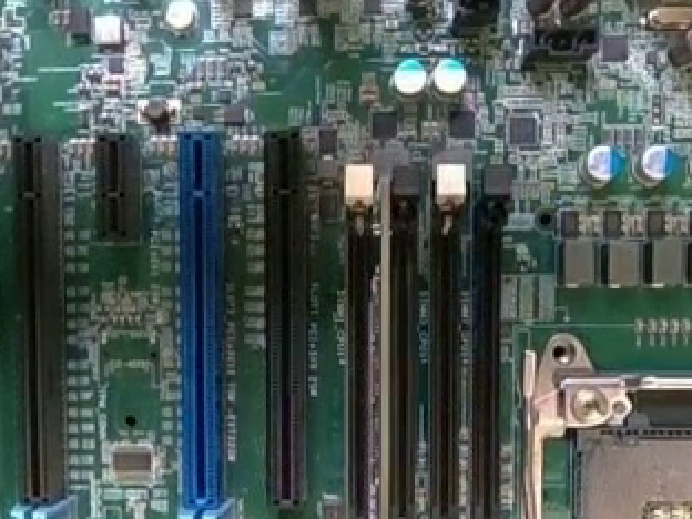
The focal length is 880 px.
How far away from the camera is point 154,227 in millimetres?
219

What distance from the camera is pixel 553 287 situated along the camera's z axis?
0.710ft

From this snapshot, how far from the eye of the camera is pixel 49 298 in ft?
0.70

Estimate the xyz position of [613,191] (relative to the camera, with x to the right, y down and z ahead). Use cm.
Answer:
(6.4, -1.6, 21.8)

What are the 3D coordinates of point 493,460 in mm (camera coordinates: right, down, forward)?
(36, 49, 211)

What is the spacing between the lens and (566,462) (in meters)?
0.21

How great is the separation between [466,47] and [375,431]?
0.315 feet

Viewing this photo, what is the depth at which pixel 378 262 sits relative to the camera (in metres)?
0.21

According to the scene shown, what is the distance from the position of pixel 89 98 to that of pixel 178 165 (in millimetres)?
32

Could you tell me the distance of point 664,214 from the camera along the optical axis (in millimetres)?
216

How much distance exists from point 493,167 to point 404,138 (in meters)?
0.03

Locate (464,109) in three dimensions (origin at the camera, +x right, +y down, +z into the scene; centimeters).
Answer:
(2.9, -3.6, 22.0)

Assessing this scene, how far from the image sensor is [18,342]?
214 mm

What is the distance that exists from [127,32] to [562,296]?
125 mm

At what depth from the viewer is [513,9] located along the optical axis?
221 millimetres

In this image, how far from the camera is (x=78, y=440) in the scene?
0.21 metres

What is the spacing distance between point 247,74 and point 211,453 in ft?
0.31

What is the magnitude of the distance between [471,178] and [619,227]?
0.04 metres
